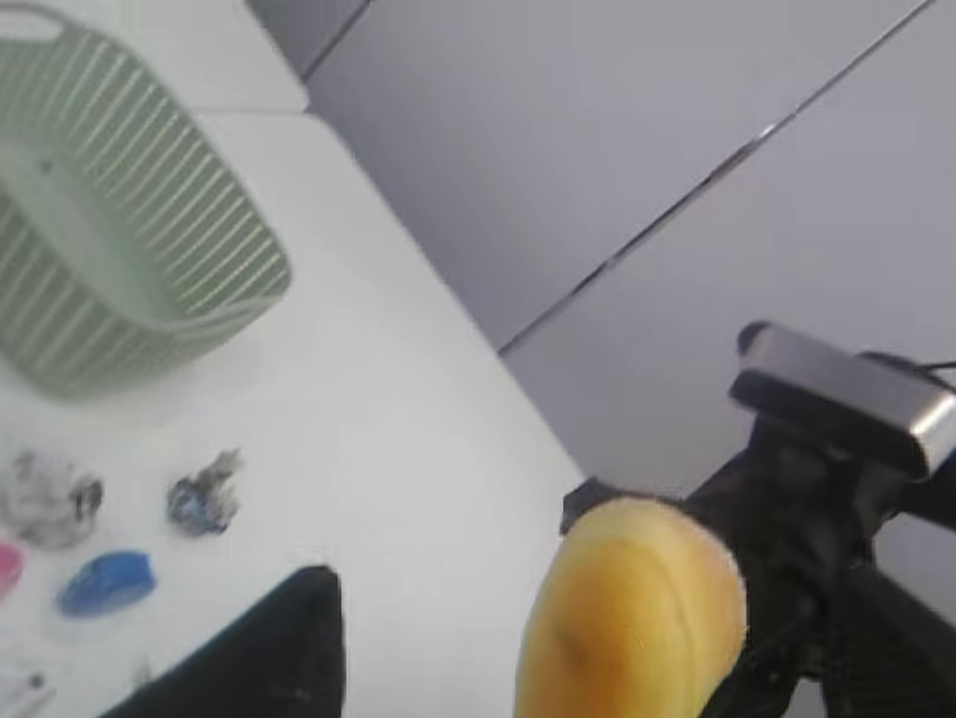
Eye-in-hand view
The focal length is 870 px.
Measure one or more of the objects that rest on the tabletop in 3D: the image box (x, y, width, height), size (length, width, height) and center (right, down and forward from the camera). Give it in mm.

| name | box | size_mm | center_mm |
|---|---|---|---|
| blue plastic object | [57, 551, 99, 67] | [32, 19, 36] | [-183, 114, 455] |
| crumpled grey object | [167, 450, 76, 87] | [38, 25, 37] | [-157, 80, 525] |

